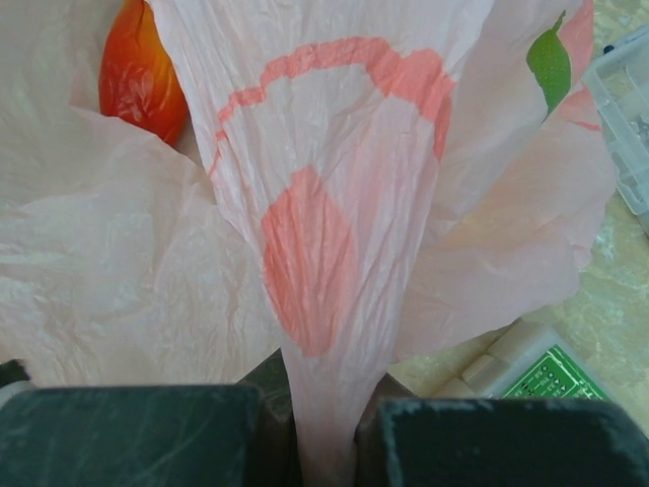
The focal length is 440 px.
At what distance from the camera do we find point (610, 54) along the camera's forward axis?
9.89 inches

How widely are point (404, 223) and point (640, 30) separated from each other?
0.888 feet

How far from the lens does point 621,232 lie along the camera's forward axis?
27.1 centimetres

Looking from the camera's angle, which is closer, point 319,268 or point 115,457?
point 115,457

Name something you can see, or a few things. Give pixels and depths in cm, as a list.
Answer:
- plastic bag [327, 203]: 7.9 cm

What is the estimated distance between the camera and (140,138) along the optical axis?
264 millimetres

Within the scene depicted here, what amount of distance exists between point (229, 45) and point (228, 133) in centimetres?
1.8

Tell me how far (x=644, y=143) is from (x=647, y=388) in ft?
0.48

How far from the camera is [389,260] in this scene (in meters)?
0.08

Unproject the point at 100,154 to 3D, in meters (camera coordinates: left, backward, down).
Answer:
(0.131, -0.258, -0.052)

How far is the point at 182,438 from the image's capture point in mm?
31

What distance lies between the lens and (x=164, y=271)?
0.741 ft

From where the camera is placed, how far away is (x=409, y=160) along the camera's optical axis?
81 mm

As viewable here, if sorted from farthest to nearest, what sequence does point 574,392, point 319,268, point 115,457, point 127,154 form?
point 127,154, point 574,392, point 319,268, point 115,457

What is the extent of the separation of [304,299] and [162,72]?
0.775 ft

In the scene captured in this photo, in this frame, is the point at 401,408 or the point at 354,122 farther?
the point at 354,122

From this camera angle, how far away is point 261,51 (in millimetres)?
86

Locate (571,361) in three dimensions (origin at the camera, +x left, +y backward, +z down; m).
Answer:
(-0.129, -0.225, 0.061)
